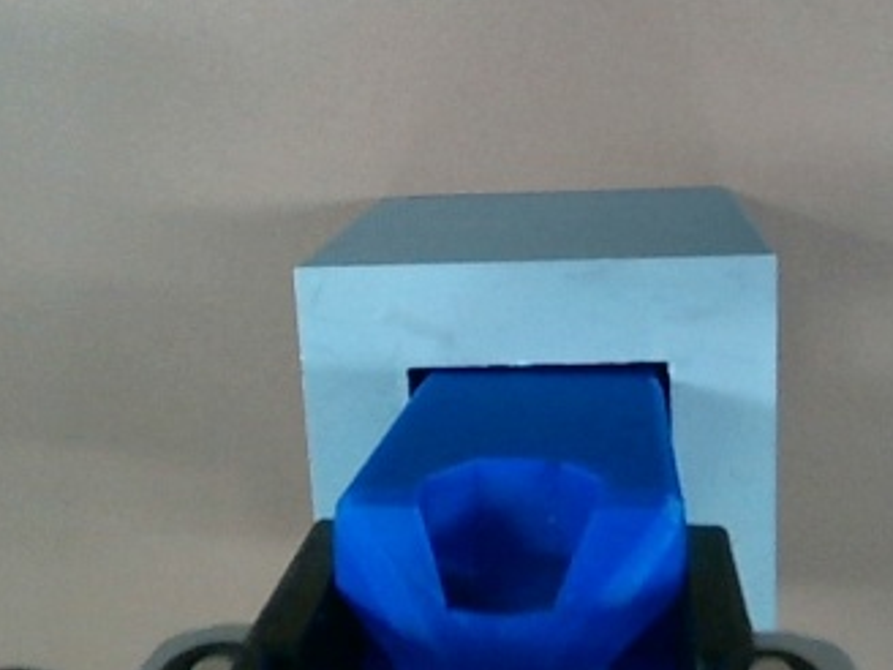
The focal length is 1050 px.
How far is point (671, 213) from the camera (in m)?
0.239
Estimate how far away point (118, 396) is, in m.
0.278
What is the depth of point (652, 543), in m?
0.131
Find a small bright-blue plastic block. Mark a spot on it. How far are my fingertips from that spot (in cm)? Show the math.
Where the fingertips would meet: pixel (534, 555), depth ≈ 15.5 cm
Small bright-blue plastic block: pixel (513, 521), depth ≈ 14.8 cm
Ahead = object depth - fingertip depth = 14.8 - 15.5 = -0.7 cm
Right of the fingertips ≈ -0.3 cm
Down from the fingertips ≈ -0.7 cm
Straight-line distance = √(ahead² + right² + down²) = √((-0.7)² + (-0.3)² + (-0.7)²) = 1.0 cm
